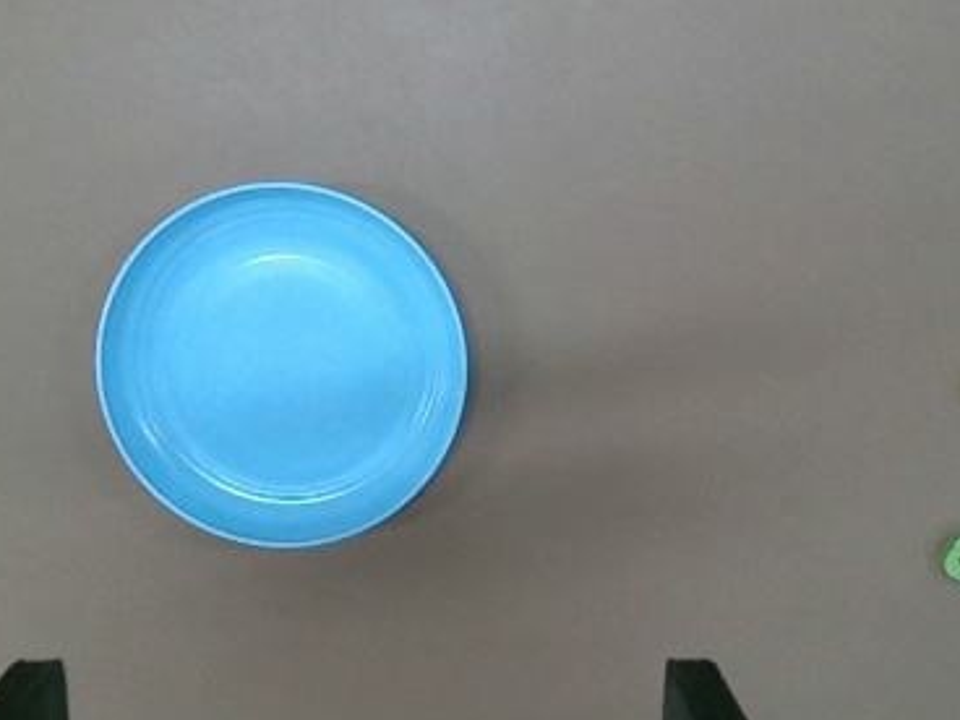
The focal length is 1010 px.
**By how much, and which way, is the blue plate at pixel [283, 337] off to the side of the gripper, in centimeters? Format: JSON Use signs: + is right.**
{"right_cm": -7.3}

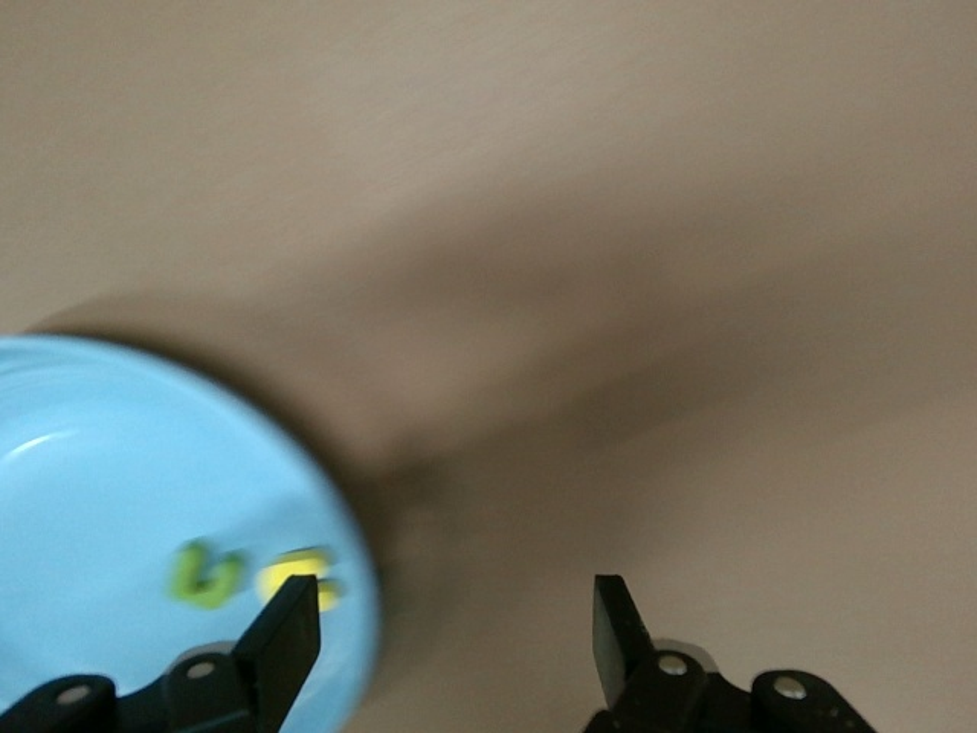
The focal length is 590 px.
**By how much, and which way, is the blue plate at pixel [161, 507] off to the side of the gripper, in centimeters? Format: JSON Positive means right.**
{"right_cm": -11.2}

